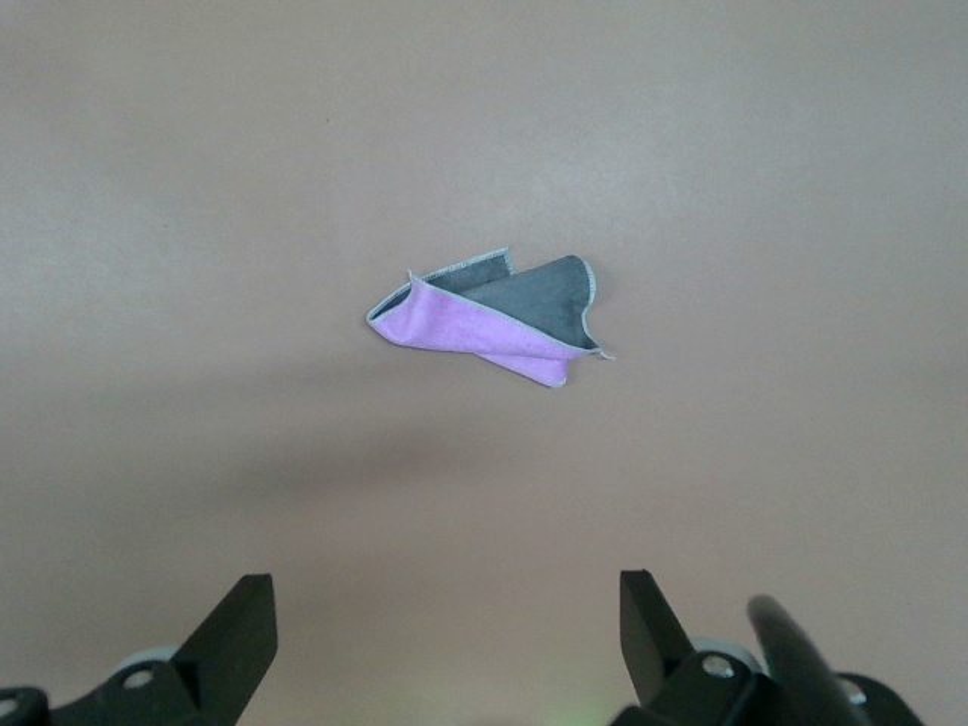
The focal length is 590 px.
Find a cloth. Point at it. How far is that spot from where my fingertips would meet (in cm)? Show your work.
Where the fingertips would meet: pixel (449, 578), depth ≈ 16.4 cm
Cloth: pixel (519, 321), depth ≈ 57.8 cm
Forward = object depth - fingertip depth = 57.8 - 16.4 = 41.4 cm
Right of the fingertips ≈ 4.2 cm
Down from the fingertips ≈ -10.3 cm
Total distance = √(forward² + right² + down²) = √(41.4² + 4.2² + (-10.3)²) = 42.9 cm
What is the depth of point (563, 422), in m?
0.610
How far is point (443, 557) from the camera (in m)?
0.635
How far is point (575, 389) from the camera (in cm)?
60.4
